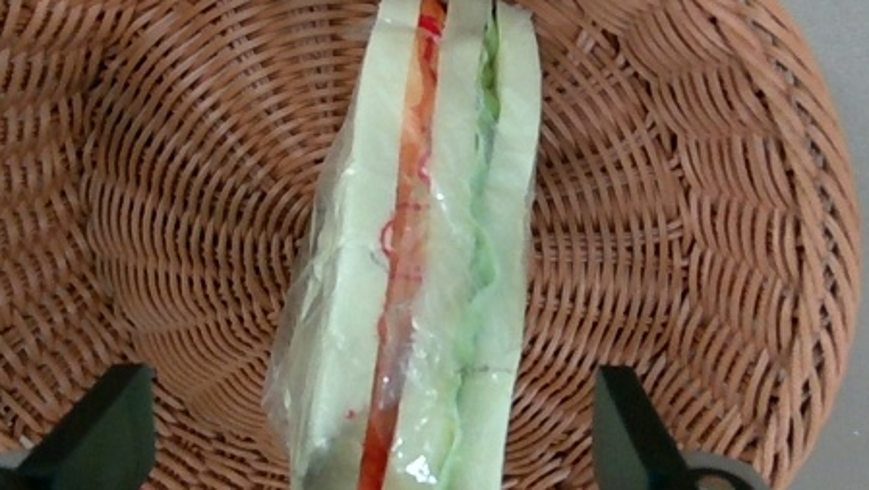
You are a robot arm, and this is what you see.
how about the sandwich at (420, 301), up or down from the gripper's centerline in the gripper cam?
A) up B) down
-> A
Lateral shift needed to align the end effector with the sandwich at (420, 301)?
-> right by 0.9 centimetres
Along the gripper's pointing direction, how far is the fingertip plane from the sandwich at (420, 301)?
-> 1.3 centimetres
